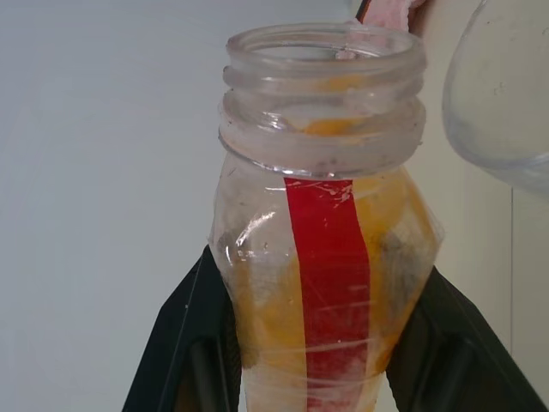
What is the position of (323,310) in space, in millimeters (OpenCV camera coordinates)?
(9, 19, 61)

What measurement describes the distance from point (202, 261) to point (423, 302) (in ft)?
0.148

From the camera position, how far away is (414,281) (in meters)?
0.063

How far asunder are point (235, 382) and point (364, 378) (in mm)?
27

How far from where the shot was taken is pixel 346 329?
62mm

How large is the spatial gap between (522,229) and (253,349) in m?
0.256

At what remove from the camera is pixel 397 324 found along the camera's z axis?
0.211ft

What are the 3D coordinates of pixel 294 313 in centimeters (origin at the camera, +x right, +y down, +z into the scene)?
(0.4, 1.9, 6.2)

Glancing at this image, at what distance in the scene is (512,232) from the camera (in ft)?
0.826

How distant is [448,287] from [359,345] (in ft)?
0.070

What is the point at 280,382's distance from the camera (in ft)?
0.229

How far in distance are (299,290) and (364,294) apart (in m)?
0.011

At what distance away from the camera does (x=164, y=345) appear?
58mm

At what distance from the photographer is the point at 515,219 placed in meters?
0.252

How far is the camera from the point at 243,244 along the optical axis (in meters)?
0.065

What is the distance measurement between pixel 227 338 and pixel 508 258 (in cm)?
26.2

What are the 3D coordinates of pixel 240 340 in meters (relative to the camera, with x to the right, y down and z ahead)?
(-0.007, 0.027, 0.068)

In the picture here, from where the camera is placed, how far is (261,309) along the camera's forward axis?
0.208 feet
